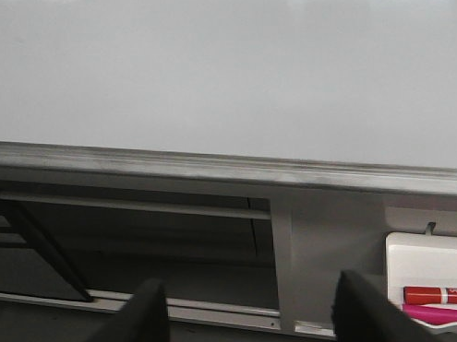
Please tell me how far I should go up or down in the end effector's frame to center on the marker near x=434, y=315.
down 0.177 m
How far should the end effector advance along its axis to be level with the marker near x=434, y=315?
approx. 0.234 m
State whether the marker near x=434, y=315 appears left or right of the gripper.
right
